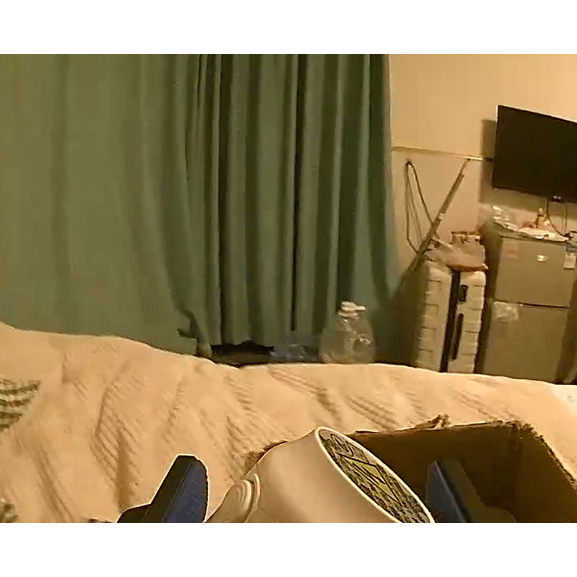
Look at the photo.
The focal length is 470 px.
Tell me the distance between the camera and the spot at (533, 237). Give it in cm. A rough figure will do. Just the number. 175
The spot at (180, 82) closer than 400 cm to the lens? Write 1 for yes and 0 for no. 1
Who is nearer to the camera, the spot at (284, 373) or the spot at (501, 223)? spot at (284, 373)
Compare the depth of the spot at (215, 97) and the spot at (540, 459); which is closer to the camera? spot at (540, 459)
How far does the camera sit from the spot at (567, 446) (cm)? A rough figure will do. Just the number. 49
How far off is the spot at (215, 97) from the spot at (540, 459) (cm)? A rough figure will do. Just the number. 206
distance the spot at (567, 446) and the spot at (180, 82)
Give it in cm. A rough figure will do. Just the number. 185
